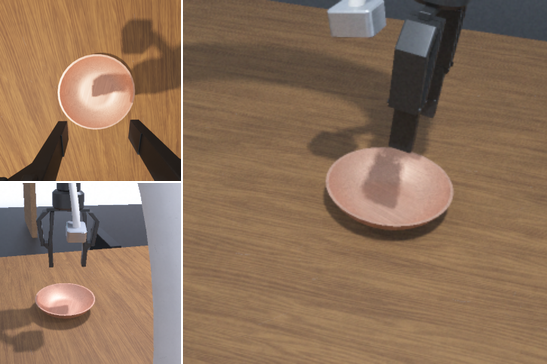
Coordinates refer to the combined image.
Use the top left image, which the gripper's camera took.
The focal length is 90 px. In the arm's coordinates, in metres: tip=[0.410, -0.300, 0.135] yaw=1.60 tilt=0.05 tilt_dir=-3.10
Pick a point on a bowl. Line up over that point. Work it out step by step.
Bowl: at (96, 91)
Going straight down, the gripper lands at: (93, 100)
Gap right in the picture: about 0.006 m
Gap up in the picture: about 0.017 m
Picture right, in the arm's axes = (cos(yaw), sin(yaw)) = (cos(1.60), sin(1.60)) = (-0.029, 1.000)
Picture up, in the arm's axes = (-sin(yaw), cos(yaw)) = (-1.000, -0.029)
Move = gap right * picture right + gap up * picture up = 0.006 * (-0.029, 1.000) + 0.017 * (-1.000, -0.029) = (-0.017, 0.006) m
New position = tip + move = (0.410, -0.300) + (-0.017, 0.006) = (0.393, -0.294) m
Length of the move = sqrt((-0.017)^2 + 0.006^2) = 0.018 m
Already lined up (within 0.02 m)? 0.018 < 0.02, so yes
